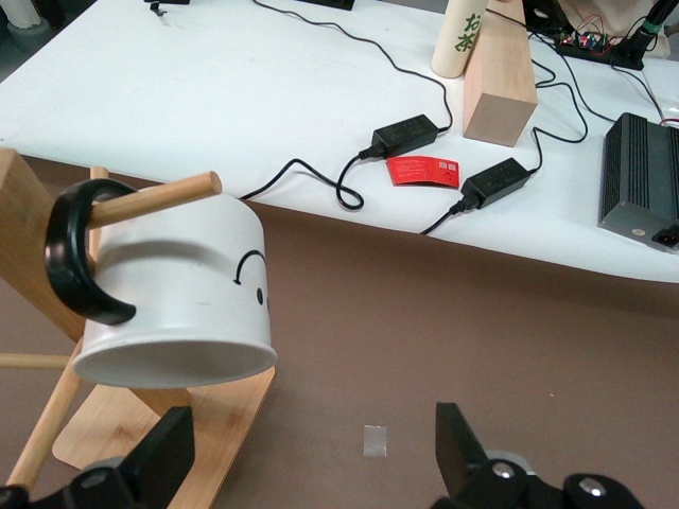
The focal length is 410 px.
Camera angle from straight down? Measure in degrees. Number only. 36
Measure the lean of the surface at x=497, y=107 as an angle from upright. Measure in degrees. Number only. 0
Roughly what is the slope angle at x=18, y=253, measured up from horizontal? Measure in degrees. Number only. 90
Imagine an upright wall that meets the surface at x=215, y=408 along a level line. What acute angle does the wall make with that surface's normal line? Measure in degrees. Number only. 2
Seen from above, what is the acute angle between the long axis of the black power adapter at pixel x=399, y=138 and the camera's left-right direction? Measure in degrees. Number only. 32
